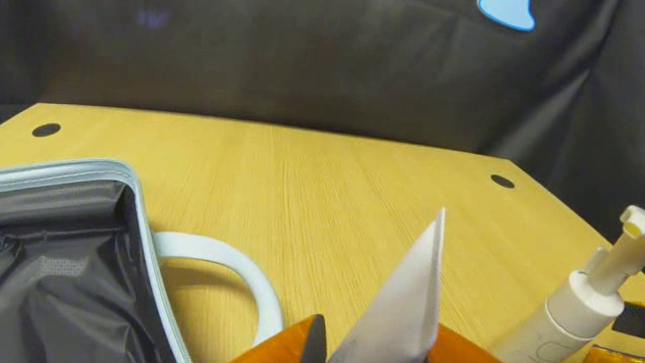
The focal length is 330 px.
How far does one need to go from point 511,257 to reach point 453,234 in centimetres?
8.1

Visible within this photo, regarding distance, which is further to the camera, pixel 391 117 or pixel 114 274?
pixel 391 117

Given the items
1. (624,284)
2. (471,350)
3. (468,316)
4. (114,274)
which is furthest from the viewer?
(624,284)

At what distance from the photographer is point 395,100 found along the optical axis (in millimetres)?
583

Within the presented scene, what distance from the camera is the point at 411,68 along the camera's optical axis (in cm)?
54.8

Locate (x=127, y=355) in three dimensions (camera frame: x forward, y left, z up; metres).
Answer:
(0.147, 0.126, -0.117)

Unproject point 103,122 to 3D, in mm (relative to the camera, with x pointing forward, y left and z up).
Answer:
(451, 373, 110)

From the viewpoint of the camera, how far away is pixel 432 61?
546 mm

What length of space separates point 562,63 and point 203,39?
76.5 cm

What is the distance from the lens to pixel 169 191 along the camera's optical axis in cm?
33.7

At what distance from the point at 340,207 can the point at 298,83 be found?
0.284 m

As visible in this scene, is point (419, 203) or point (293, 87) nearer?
point (419, 203)

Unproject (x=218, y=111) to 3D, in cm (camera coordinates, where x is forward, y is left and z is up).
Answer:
(54.9, 18.8, 13.9)

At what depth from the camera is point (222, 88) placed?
52.3 centimetres

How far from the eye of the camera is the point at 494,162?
687mm

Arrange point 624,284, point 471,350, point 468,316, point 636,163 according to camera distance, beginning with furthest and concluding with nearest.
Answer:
point 636,163
point 624,284
point 468,316
point 471,350

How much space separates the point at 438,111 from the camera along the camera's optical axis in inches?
24.01

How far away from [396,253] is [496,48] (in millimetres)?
529

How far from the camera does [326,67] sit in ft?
1.729

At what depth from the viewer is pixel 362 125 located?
1.987ft

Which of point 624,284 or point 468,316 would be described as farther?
point 624,284

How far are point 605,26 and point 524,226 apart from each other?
0.681 metres

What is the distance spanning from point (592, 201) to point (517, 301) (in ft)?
1.762
